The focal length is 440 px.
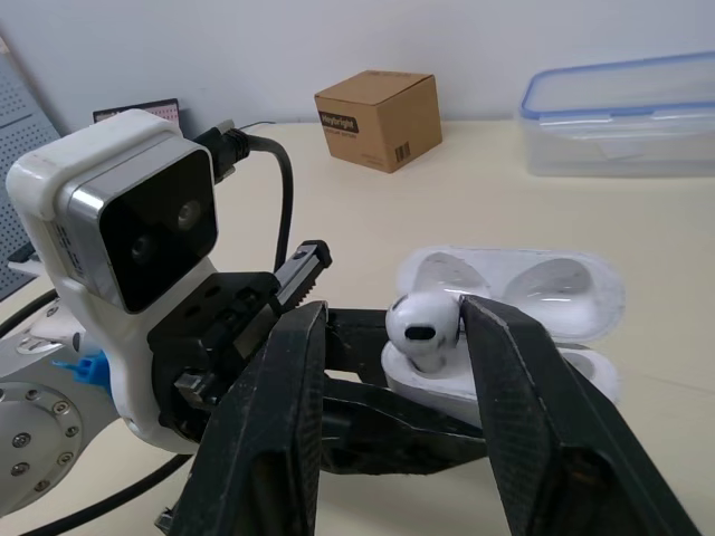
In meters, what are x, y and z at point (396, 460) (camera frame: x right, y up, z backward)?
(0.009, -0.048, -0.109)

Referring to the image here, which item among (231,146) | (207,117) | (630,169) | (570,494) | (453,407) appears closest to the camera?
(570,494)

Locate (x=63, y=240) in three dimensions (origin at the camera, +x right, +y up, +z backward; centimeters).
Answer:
(-7.3, 0.7, -10.7)

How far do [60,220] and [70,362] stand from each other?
0.309 feet

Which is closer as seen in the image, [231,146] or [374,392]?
[374,392]

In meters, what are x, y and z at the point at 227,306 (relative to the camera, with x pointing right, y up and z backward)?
(-0.043, -0.012, -0.142)

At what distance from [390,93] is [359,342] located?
46.6 cm

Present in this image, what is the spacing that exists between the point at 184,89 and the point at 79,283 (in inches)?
34.59

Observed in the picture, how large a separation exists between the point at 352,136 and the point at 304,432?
1.874ft

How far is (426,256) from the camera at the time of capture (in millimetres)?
114

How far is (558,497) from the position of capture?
6.2 centimetres

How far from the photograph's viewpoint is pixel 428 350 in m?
0.100

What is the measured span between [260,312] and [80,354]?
8.2 cm

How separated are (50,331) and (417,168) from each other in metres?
0.464

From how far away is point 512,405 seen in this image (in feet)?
0.231

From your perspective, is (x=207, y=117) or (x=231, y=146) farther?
(x=207, y=117)

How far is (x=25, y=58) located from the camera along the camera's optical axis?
39.87 inches

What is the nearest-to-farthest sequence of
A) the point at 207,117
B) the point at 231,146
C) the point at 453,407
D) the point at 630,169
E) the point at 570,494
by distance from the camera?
the point at 570,494 < the point at 453,407 < the point at 231,146 < the point at 630,169 < the point at 207,117

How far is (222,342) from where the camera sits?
0.133 metres

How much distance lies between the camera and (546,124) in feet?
1.482

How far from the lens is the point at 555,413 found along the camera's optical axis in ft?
0.201

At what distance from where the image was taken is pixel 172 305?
148 mm
